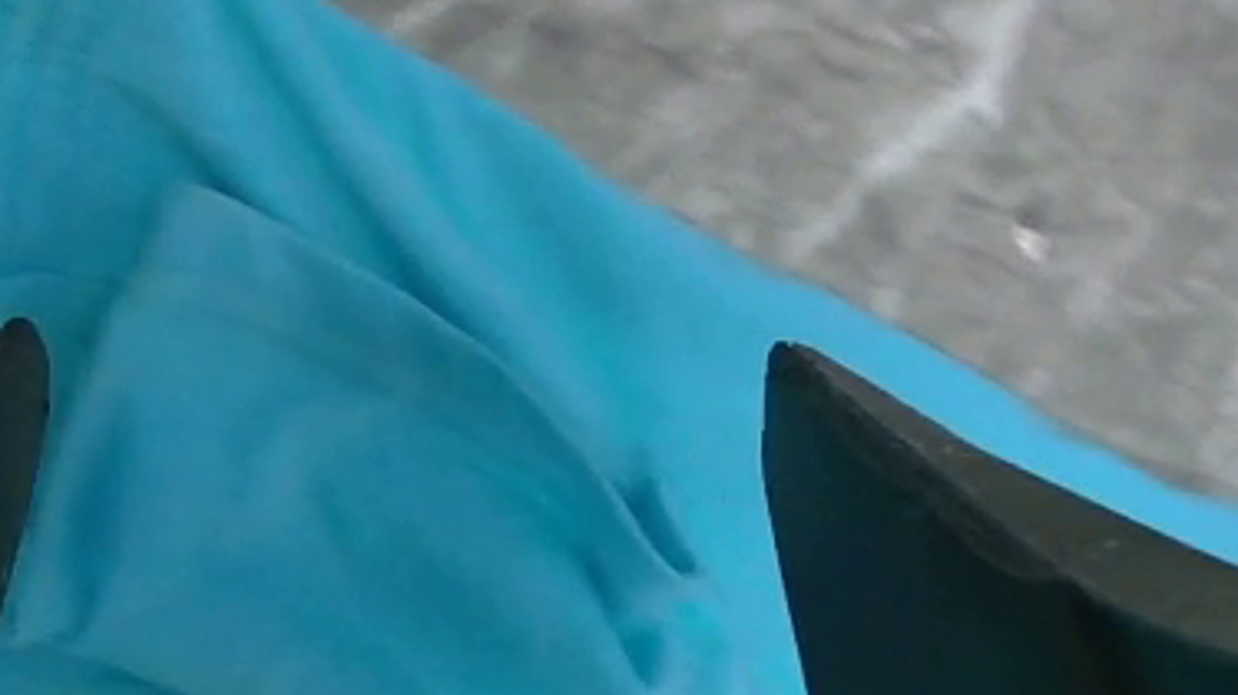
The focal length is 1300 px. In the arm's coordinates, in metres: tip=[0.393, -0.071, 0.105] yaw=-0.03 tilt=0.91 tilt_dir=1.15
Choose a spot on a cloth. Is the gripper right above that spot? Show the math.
Cloth: pixel (395, 686)
Where the gripper would land: (202, 281)
Error right in the picture ≈ 0.037 m
Error up in the picture ≈ -0.080 m
Picture right, in the arm's axes = (cos(yaw), sin(yaw)) = (cos(-0.03), sin(-0.03)) = (1.000, -0.030)
Picture up, in the arm's axes = (-sin(yaw), cos(yaw)) = (0.030, 1.000)
Move = error right × picture right + error up × picture up = 0.037 × (1.000, -0.030) + (-0.080) × (0.030, 1.000) = (0.035, -0.081) m
New position = tip + move = (0.393, -0.071) + (0.035, -0.081) = (0.428, -0.152) m
Length of the move = √(0.035² + (-0.081)²) = 0.088 m
Lined up (within 0.02 m)? 0.088 ≥ 0.02, so no
